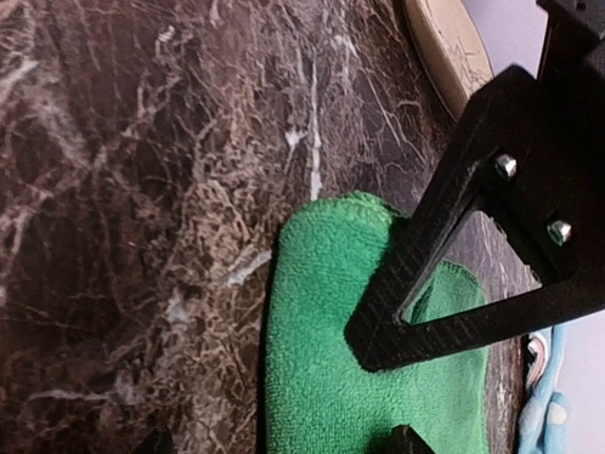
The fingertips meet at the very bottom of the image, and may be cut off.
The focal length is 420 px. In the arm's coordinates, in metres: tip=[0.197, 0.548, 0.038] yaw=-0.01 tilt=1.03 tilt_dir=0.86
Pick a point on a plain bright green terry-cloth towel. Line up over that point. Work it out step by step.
Plain bright green terry-cloth towel: at (333, 412)
Where the gripper would land: (220, 434)
Gap right in the picture ≈ 0.017 m
Gap up in the picture ≈ 0.007 m
Picture right, in the arm's axes = (cos(yaw), sin(yaw)) = (cos(-0.01), sin(-0.01)) = (1.000, -0.010)
Picture up, in the arm's axes = (-sin(yaw), cos(yaw)) = (0.010, 1.000)
Move = gap right × picture right + gap up × picture up = 0.017 × (1.000, -0.010) + 0.007 × (0.010, 1.000) = (0.017, 0.007) m
Goal = tip + move = (0.197, 0.548) + (0.017, 0.007) = (0.214, 0.555) m
Length of the move = √(0.017² + 0.007²) = 0.018 m
Already lined up (within 0.02 m)? 0.018 < 0.02, so yes
